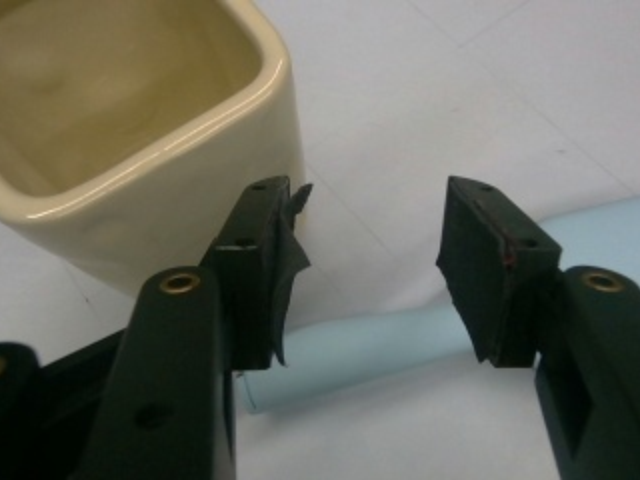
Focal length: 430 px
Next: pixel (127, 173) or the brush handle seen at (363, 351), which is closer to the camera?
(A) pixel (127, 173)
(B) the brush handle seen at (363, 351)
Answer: A
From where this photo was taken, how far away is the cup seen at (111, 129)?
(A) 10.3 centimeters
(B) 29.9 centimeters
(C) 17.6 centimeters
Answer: C
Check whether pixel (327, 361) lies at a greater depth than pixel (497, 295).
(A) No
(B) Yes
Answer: B
